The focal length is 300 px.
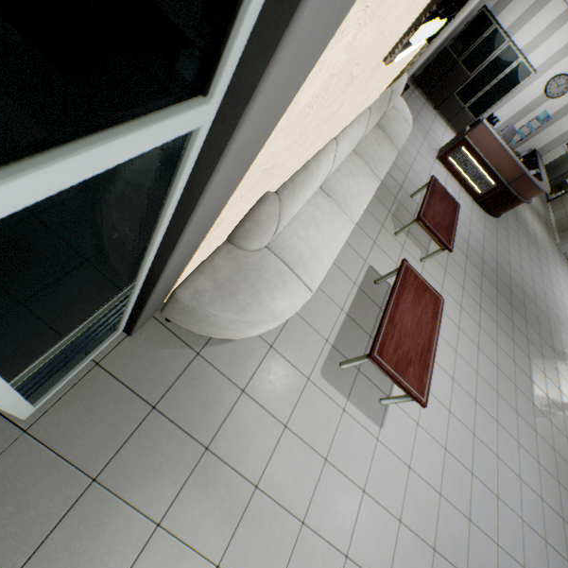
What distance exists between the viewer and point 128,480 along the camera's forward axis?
1.98 m

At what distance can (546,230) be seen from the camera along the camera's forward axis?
10757mm

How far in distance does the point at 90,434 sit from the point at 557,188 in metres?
18.9

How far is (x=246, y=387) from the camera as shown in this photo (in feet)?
8.64

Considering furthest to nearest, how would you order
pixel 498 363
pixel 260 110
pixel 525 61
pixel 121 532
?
pixel 525 61
pixel 498 363
pixel 121 532
pixel 260 110

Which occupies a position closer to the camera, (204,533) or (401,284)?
(204,533)

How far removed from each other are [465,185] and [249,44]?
869 centimetres

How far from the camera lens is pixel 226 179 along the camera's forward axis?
1.02m

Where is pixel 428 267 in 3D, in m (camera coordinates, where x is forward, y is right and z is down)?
(5.13, 2.48, -0.28)

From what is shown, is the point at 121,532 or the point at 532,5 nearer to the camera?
the point at 121,532

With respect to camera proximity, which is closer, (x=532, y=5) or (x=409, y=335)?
(x=409, y=335)

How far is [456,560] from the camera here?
10.0 feet

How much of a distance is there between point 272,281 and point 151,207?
58.4 inches

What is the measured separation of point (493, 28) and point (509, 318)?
745 centimetres

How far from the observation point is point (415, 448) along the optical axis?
3.36 meters

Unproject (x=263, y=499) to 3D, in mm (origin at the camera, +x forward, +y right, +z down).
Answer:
(2353, -156, 1653)

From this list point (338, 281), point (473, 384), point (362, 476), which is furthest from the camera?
point (473, 384)

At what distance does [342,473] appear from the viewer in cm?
278

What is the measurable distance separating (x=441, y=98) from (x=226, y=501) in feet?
36.5

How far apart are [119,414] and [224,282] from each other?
114 cm

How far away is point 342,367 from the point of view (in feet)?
10.6

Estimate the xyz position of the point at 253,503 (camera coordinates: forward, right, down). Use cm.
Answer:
(231, -22, 165)

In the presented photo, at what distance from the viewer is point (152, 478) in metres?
2.05
